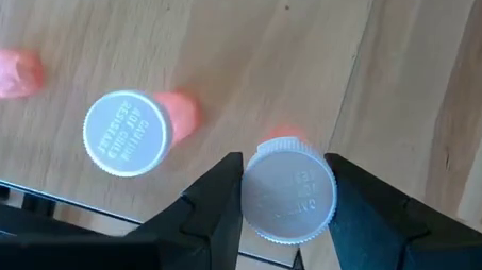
How far into the scene is the cap seen at (126, 128), counting from the camera?
105 mm, roughly.
Estimate the cap seen at (126, 128)'s real width, not how big it looks in the image.
I'd say 27 mm.
